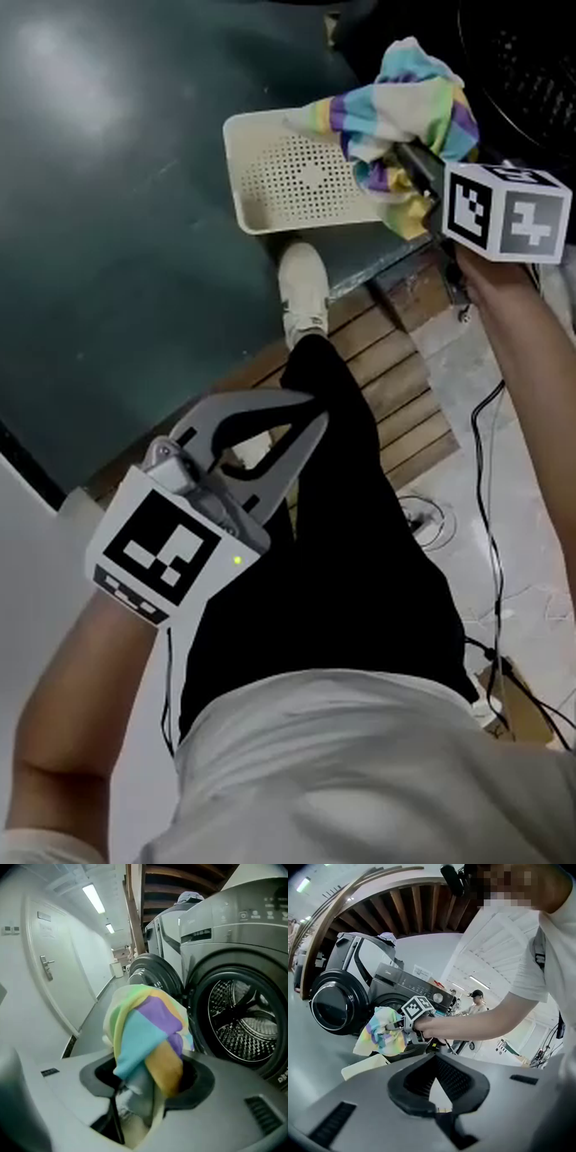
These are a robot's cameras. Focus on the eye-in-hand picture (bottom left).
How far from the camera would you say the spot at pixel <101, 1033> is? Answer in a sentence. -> The distance from the camera to the spot at pixel <101, 1033> is 1.0 m.
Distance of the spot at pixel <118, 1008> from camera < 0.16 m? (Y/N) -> Y
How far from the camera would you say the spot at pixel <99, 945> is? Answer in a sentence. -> The image puts the spot at pixel <99, 945> at a depth of 2.6 m.
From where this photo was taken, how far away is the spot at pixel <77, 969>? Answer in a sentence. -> The camera is separated from the spot at pixel <77, 969> by 1.3 m.
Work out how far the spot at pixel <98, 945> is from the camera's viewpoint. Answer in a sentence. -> The depth at the spot at pixel <98, 945> is 2.5 m.
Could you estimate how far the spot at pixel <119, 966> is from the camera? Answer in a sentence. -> In camera coordinates, the spot at pixel <119, 966> has a depth of 3.7 m.
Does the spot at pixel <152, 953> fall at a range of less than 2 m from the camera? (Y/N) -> Y
